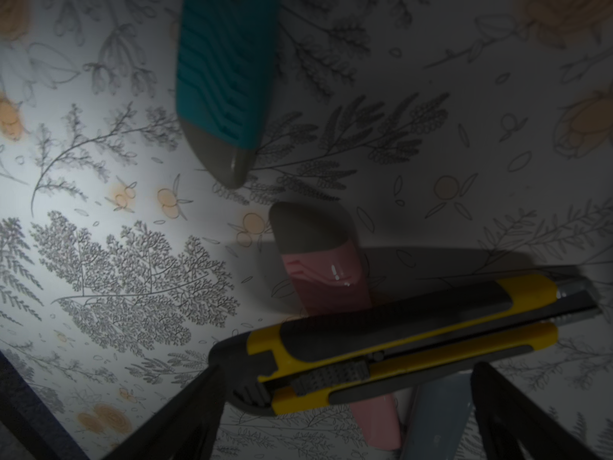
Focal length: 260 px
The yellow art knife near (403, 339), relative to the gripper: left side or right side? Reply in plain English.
Compared with the jaws, the yellow art knife near (403, 339) is off to the right.

